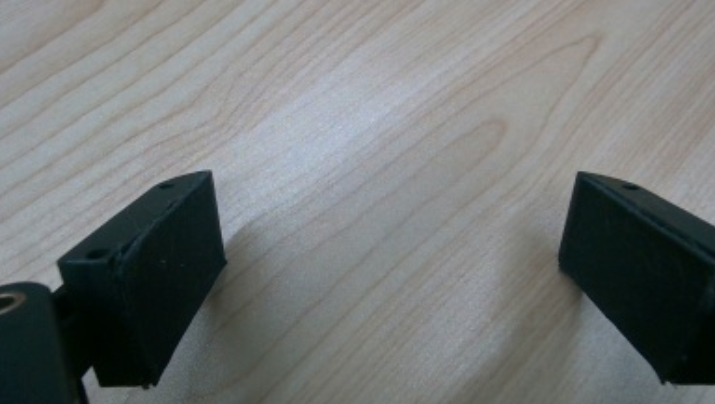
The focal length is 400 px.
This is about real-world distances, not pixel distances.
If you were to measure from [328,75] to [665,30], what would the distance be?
11.0 cm

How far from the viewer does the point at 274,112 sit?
0.378 feet

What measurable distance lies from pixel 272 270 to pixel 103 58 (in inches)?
3.43

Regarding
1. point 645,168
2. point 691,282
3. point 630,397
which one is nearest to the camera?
point 691,282

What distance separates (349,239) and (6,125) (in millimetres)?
102

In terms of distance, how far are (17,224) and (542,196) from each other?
0.134 meters

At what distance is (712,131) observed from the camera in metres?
0.112

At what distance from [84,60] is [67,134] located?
0.088 feet

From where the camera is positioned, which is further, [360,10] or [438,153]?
[360,10]

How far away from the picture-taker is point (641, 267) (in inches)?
2.57

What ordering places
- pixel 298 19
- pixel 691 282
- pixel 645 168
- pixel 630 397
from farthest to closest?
pixel 298 19
pixel 645 168
pixel 630 397
pixel 691 282

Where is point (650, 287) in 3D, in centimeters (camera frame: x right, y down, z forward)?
(4.7, 1.4, 6.4)

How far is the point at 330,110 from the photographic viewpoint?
4.55 inches

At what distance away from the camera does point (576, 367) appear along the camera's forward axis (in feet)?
0.285

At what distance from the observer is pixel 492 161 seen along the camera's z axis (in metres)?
0.108

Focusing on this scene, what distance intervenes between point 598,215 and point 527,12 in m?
0.087

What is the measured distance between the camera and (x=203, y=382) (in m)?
0.087

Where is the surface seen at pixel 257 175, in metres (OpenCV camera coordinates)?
(-0.026, -0.007, 0.107)

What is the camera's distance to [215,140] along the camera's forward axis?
112mm

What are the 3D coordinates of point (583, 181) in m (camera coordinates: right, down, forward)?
(0.045, -0.004, 0.079)

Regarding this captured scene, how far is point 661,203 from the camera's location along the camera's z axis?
0.068 m

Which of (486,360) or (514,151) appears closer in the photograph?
(486,360)

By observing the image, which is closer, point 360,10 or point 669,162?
point 669,162
